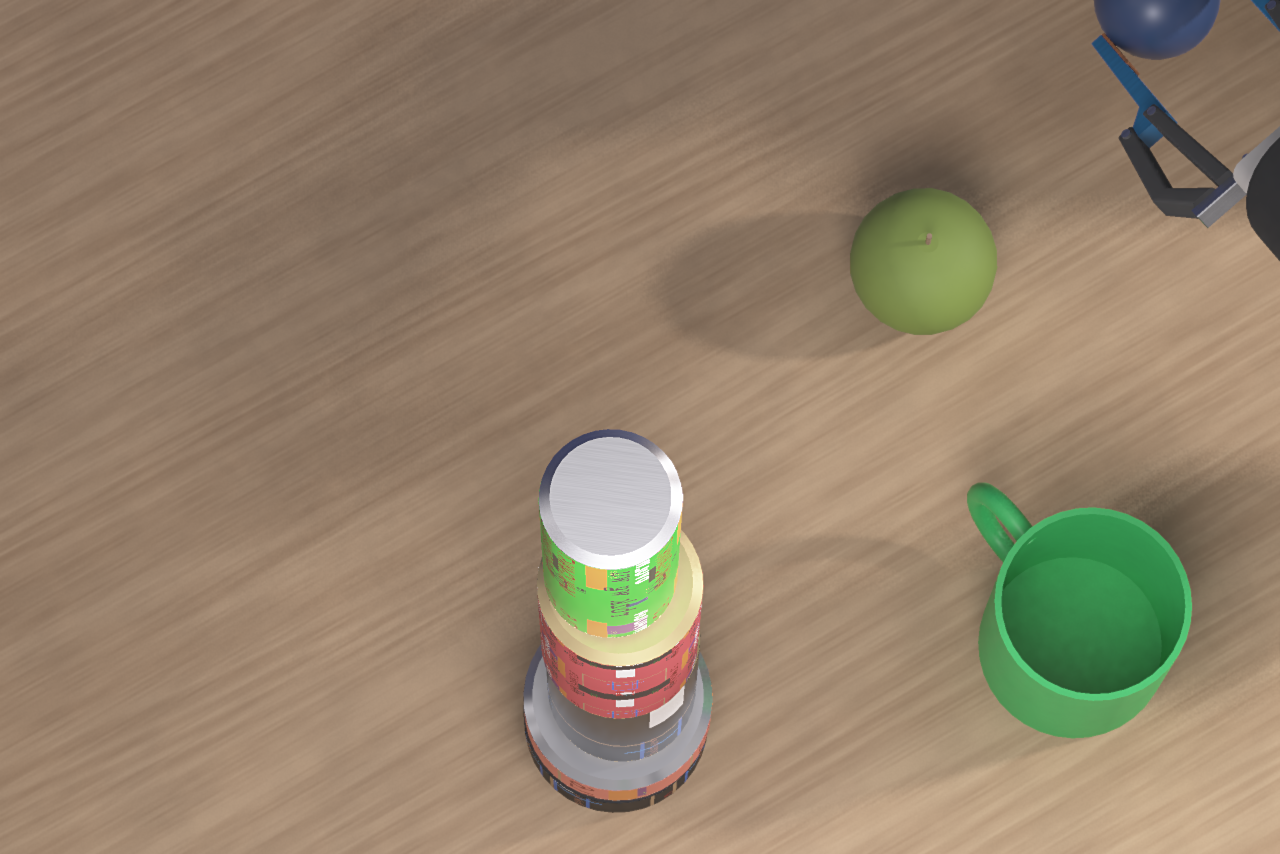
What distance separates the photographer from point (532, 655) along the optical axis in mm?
2098

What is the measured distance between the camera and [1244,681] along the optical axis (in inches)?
82.56

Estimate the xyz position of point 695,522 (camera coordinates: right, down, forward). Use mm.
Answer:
(26, 45, 2114)

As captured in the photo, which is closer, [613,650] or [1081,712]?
[613,650]

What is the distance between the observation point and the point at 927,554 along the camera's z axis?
2111mm

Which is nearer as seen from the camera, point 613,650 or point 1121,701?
point 613,650

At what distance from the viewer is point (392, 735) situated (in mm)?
2088

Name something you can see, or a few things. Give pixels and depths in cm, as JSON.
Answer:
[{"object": "can", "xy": [610, 532], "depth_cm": 165.3}]

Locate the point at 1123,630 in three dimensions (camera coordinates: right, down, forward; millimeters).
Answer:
(225, 95, 2098)

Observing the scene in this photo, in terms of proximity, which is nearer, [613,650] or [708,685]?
[613,650]

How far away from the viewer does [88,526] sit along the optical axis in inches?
83.14

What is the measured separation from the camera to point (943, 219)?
208.7cm

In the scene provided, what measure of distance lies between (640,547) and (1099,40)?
0.48 m

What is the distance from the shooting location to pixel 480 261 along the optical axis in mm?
2145

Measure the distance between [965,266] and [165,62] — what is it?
401mm

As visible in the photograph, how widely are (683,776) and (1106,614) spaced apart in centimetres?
21.5

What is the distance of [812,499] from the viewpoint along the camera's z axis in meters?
2.12

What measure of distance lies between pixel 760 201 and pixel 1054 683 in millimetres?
271
